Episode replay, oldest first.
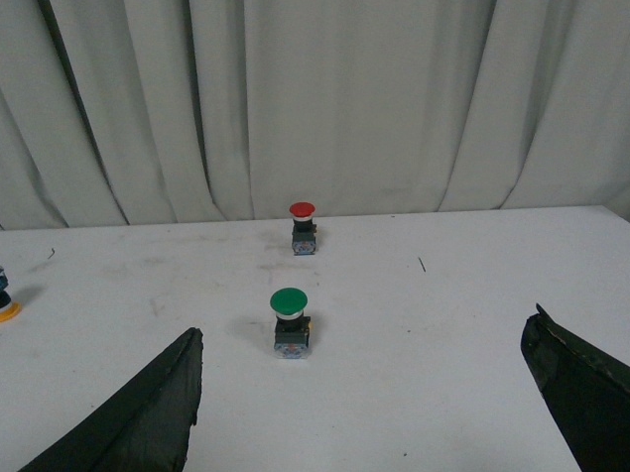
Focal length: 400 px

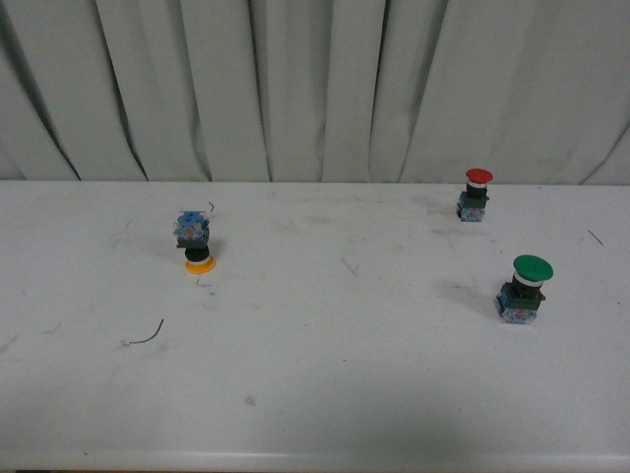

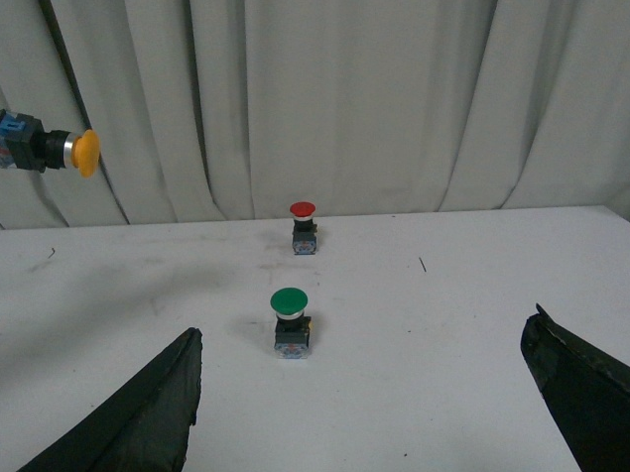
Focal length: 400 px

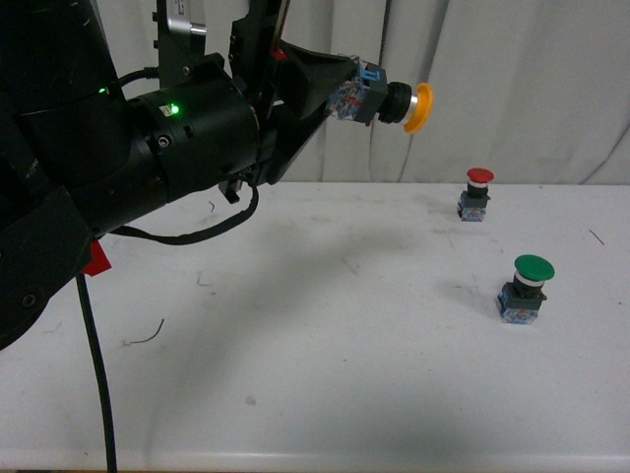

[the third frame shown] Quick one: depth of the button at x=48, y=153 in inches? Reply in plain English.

Close to 12.4 in.

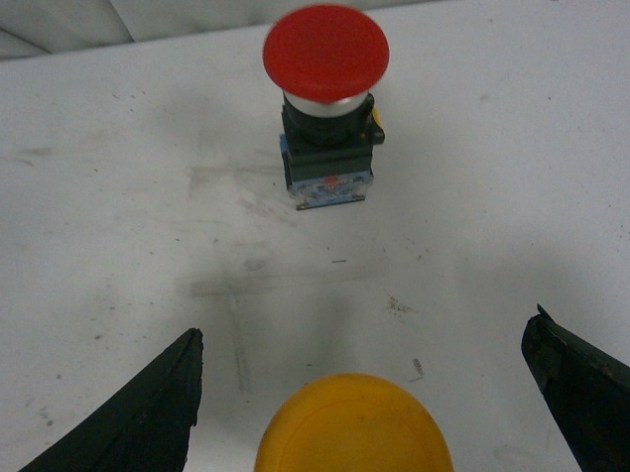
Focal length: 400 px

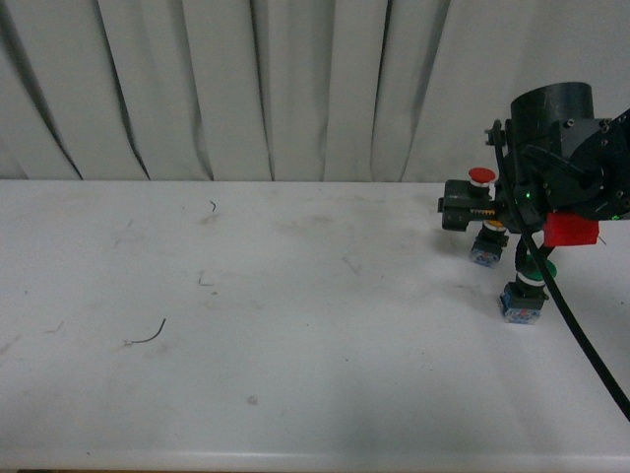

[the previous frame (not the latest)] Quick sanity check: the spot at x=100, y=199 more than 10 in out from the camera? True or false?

False.

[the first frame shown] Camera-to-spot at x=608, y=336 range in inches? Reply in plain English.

Its depth is about 17.5 in.

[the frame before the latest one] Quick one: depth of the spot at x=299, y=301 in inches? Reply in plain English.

6.4 in, roughly.

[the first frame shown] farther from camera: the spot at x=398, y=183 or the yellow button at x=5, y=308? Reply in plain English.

The farther one is the spot at x=398, y=183.

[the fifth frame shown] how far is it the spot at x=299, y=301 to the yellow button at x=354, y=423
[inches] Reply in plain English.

About 3.5 in.

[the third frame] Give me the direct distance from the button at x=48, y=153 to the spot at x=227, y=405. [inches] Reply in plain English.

They're about 10.7 in apart.

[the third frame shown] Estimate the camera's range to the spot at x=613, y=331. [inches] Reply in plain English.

It's about 17.7 in away.

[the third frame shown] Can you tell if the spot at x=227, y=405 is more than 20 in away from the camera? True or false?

False.

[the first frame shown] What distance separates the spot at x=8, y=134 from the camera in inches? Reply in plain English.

It's 23.9 in away.

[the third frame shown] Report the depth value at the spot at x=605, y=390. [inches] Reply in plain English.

2.9 in.

